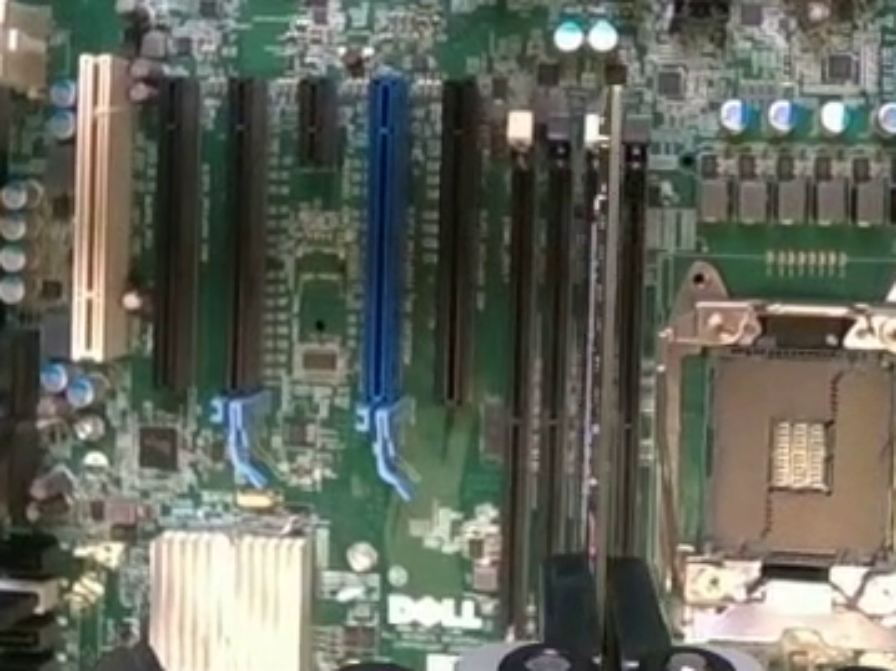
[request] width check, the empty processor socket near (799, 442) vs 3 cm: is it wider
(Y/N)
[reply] Y.
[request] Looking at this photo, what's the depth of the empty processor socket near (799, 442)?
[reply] 269 mm.
